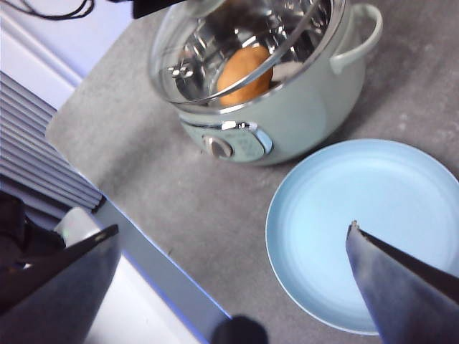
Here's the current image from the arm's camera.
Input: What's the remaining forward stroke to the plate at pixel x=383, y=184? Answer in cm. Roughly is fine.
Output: 21cm
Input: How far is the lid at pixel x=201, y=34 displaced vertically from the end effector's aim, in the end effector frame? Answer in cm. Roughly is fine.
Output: Up by 9cm
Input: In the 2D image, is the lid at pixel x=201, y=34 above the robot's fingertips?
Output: Yes
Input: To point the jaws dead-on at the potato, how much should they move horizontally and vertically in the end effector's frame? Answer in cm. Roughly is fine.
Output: Right by 2cm, then up by 6cm
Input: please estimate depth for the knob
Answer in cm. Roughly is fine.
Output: 38cm
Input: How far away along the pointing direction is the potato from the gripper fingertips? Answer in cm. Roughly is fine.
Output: 31cm
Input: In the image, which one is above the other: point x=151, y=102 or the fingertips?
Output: Point x=151, y=102
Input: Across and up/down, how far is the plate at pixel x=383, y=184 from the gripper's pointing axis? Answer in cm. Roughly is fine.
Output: Right by 16cm, then down by 7cm
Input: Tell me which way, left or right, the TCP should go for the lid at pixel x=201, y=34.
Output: Left
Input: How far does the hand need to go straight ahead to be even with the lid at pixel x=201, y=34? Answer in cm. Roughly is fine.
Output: 36cm
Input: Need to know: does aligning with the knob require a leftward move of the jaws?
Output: Yes
